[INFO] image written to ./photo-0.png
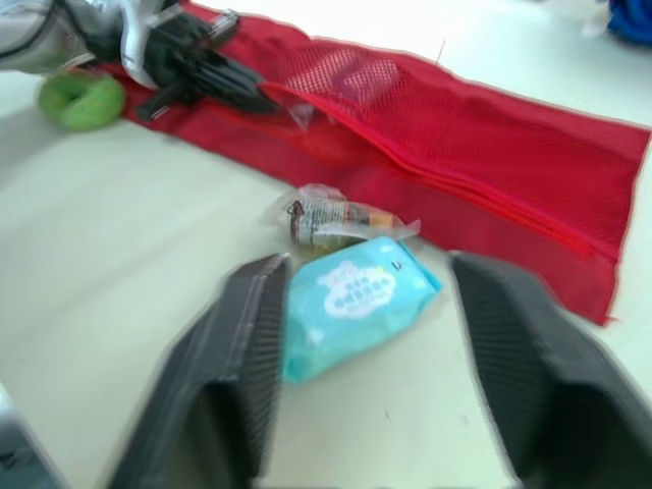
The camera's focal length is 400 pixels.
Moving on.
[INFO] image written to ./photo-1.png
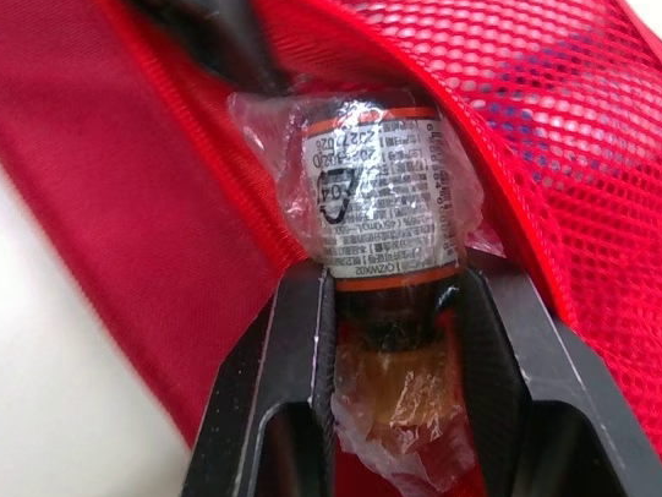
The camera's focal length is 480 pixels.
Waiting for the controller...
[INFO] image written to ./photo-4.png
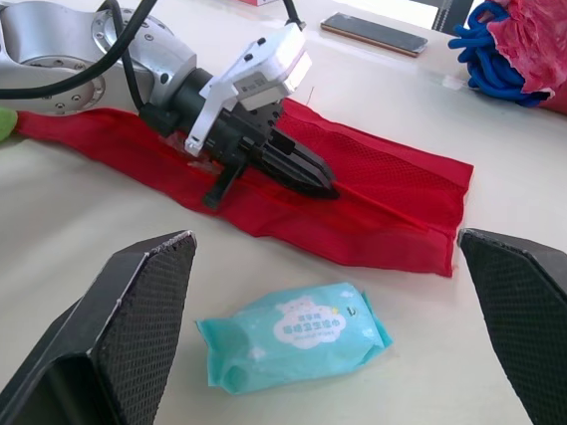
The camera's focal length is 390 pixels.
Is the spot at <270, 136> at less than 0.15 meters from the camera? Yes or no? No
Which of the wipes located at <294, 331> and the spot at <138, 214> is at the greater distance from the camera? The spot at <138, 214>
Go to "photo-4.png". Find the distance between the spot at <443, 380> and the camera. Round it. Around 0.20 meters
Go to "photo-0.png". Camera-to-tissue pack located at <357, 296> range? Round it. Around 0.20 meters
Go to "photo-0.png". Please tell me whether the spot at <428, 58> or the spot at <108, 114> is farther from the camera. The spot at <428, 58>
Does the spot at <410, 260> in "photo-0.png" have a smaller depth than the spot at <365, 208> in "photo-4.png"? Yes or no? Yes
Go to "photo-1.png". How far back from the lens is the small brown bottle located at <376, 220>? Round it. Around 0.08 meters
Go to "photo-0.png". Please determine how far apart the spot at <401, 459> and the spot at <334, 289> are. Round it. Around 0.08 meters
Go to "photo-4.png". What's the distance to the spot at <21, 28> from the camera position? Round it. Around 0.23 meters
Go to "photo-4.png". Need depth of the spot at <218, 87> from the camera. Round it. Around 0.25 meters
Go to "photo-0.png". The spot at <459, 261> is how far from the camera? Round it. Around 0.09 meters
